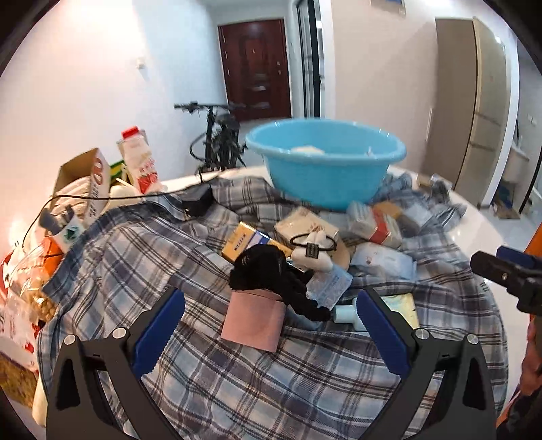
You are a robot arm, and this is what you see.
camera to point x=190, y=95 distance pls about 64.9 in
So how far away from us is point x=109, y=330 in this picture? about 6.7 in
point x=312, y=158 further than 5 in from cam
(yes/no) yes
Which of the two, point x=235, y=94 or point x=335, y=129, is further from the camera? point x=235, y=94
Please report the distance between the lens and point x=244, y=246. about 10.7 in
